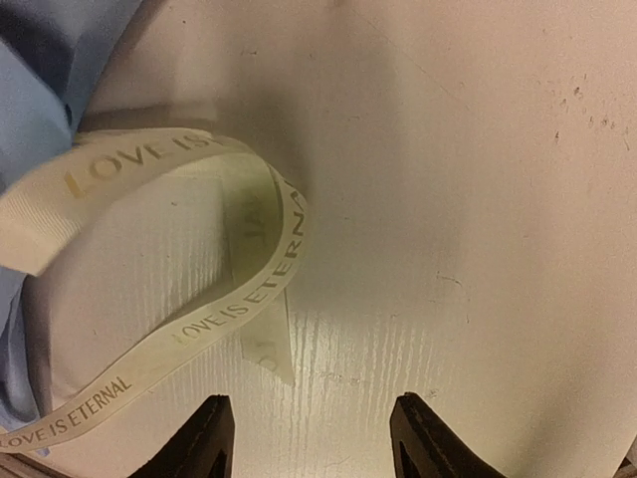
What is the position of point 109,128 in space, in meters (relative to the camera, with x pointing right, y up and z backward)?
(-0.100, 0.055, -0.145)

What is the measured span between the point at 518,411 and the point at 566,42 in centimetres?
21.5

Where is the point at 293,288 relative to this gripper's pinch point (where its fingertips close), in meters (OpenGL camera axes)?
(-0.011, 0.029, -0.060)

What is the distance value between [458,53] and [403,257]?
101 millimetres

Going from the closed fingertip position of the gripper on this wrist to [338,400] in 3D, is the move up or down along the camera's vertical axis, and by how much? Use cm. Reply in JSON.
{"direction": "down", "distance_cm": 3.2}

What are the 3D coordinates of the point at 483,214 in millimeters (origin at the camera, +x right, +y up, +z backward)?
(80, 12, -147)

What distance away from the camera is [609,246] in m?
0.146

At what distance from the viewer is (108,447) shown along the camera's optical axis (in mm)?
176

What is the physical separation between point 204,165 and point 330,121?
0.195 ft

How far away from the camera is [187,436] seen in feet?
0.226

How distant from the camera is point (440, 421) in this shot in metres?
0.074

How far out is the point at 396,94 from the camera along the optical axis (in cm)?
14.0

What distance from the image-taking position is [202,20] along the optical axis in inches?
5.37

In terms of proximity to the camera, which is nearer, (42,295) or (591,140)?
(591,140)

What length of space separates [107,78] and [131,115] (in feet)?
0.091

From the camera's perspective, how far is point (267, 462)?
6.74 inches

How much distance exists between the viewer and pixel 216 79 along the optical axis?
0.141 m

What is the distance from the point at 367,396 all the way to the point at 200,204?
0.125 m

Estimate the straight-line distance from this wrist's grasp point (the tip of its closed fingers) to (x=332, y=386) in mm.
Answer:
72

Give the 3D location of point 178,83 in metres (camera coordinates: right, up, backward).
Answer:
(-0.062, 0.073, -0.141)

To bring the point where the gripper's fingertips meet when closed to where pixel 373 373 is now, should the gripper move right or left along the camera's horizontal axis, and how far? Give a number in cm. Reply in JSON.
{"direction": "right", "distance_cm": 2.9}

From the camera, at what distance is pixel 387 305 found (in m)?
0.154

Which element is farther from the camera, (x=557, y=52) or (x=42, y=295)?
(x=42, y=295)

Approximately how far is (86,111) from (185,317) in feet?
0.393
